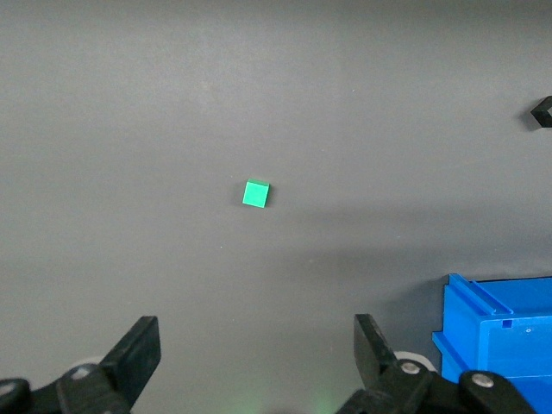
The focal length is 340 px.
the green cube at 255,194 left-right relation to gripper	Left
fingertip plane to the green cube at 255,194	37.9 cm
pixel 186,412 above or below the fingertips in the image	Below
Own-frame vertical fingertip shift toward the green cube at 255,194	Up
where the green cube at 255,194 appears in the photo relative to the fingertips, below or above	Above
